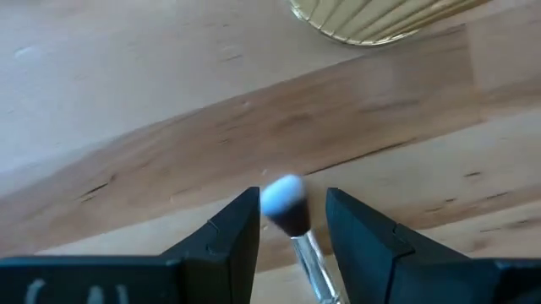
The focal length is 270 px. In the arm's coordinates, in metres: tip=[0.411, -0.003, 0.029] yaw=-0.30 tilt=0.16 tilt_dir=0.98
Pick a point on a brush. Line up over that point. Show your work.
Brush: pixel (284, 201)
Going straight down, the gripper lands at: (292, 188)
Error right in the image ~ -0.003 m
Error up in the image ~ -0.006 m
Image right, in the arm's axes = (cos(yaw), sin(yaw)) = (cos(-0.30), sin(-0.30)) = (0.955, -0.296)
Image up, in the arm's axes = (-sin(yaw), cos(yaw)) = (0.296, 0.955)
Move = error right * image right + error up * image up = -0.003 * (0.955, -0.296) + (-0.006) * (0.296, 0.955) = (-0.005, -0.005) m
Goal = tip + move = (0.411, -0.003) + (-0.005, -0.005) = (0.406, -0.008) m
Length of the move = sqrt((-0.005)**2 + (-0.005)**2) = 0.007 m
Lined up before moving (within 0.02 m)? 0.007 < 0.02, so yes
